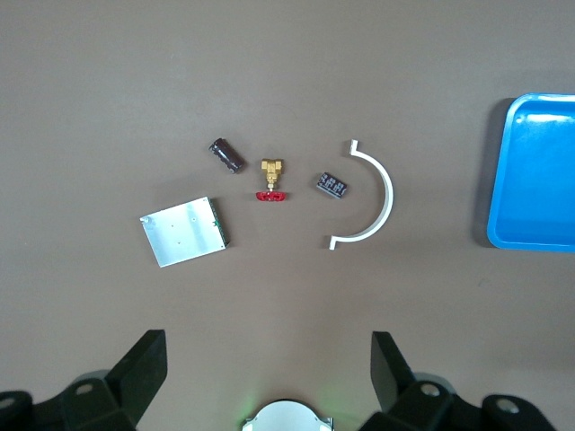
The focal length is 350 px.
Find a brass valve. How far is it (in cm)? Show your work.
Pixel: (270, 166)
Edges: (271, 160), (271, 190)
Size in the image = 190 - 160 = 30 px
Actual size ≈ 5.3 cm
Depth = focal length · actual size / size in the image = 350 · 5.3 / 30 = 61.8 cm
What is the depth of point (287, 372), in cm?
71.6
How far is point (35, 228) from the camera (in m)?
0.67
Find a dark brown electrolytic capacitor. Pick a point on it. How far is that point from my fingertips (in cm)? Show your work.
Where the fingertips would meet: at (268, 350), depth ≈ 16.4 cm
Dark brown electrolytic capacitor: at (220, 147), depth ≈ 60.7 cm
Forward = object depth - fingertip depth = 60.7 - 16.4 = 44.3 cm
Right of the fingertips ≈ -11.1 cm
Down from the fingertips ≈ -18.7 cm
Total distance = √(forward² + right² + down²) = √(44.3² + (-11.1)² + (-18.7)²) = 49.3 cm
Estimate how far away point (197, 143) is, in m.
0.62
